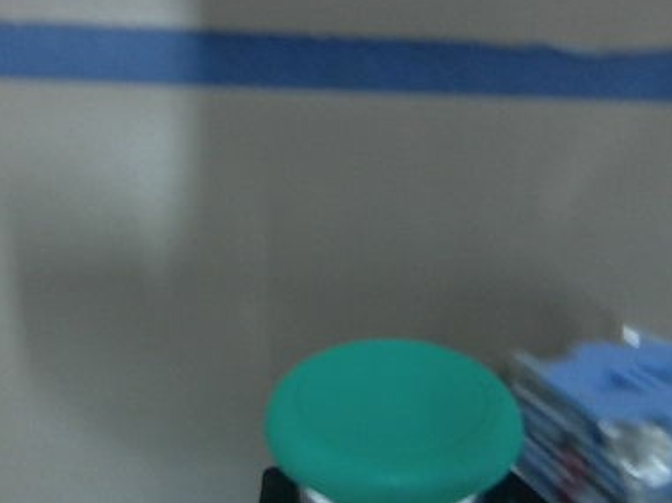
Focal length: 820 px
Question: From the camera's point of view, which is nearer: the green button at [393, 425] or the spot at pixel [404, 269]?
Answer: The green button at [393, 425]

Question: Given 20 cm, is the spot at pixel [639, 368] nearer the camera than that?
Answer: Yep

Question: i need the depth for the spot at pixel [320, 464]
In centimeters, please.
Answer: 12.3 cm

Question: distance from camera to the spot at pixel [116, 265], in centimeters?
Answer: 17.2 cm

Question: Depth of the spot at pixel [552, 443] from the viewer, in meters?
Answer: 0.161 m

